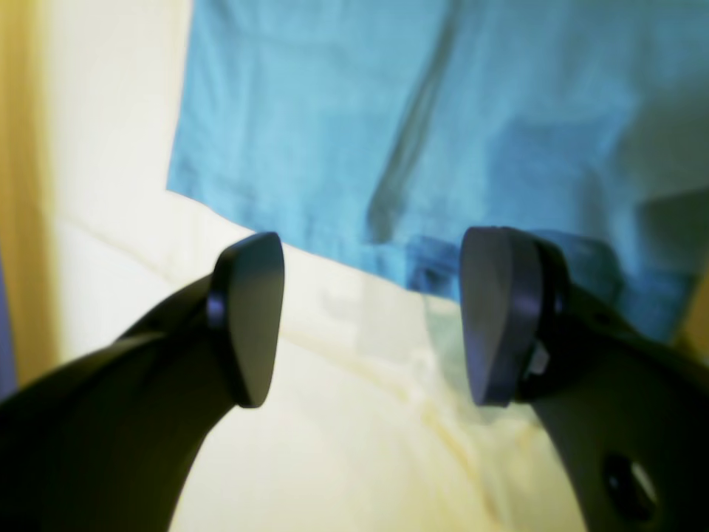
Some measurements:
In this image, the depth of the surface at [47, 90] is roughly 35.2 cm.
The distance from the camera to the surface at [462, 39] comes out to 15.2 cm.
The distance from the camera to the surface at [77, 133] is 33.9 cm.
